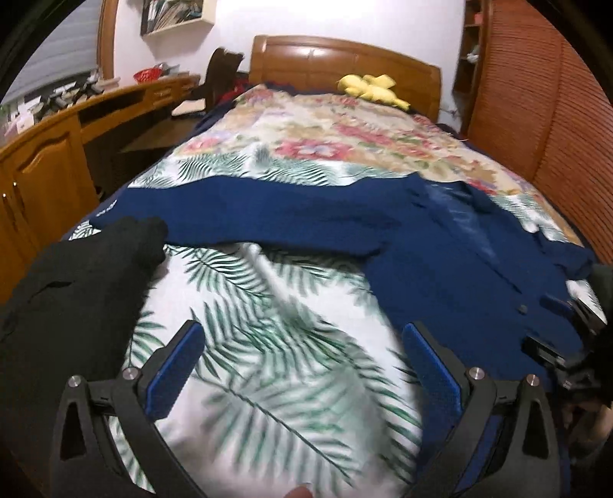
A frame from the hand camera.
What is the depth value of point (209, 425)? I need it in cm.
11.6
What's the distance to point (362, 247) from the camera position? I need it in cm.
25.2
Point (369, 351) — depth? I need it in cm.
17.7
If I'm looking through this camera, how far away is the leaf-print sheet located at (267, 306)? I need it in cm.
20.1
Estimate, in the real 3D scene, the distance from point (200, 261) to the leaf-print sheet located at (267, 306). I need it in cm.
8.9
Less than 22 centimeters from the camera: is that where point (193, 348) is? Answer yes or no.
yes
